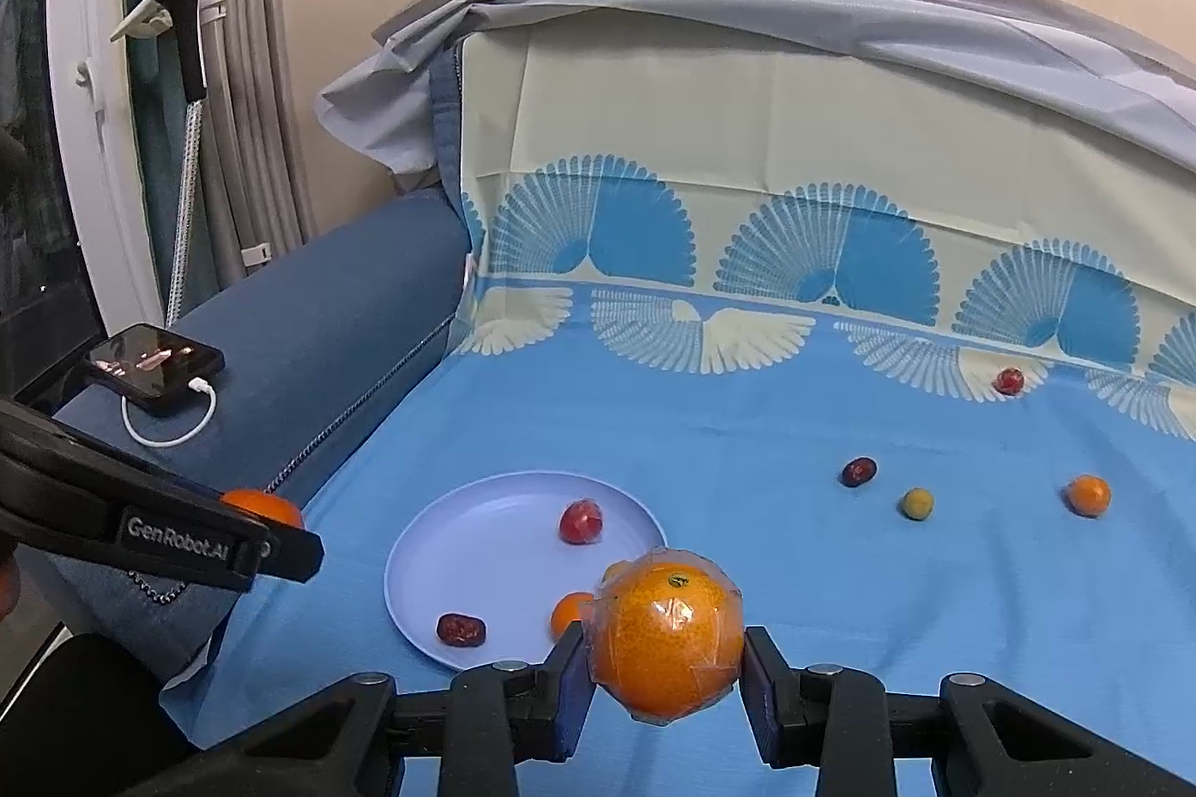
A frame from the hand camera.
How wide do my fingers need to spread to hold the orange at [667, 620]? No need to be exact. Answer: 32 mm.
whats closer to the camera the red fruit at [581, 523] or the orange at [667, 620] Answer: The orange.
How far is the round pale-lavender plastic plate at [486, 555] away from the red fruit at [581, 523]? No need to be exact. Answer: 75 mm.
